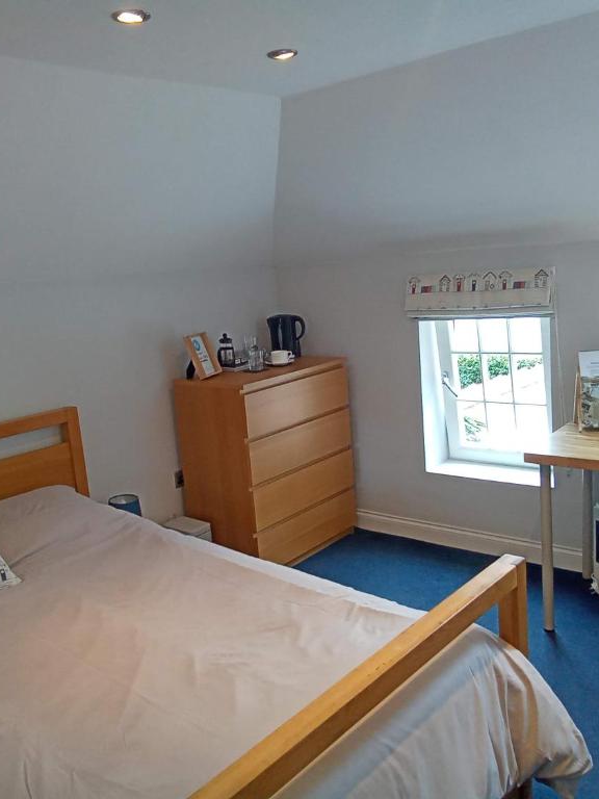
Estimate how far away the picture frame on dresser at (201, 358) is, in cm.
368.0
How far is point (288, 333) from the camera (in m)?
4.04
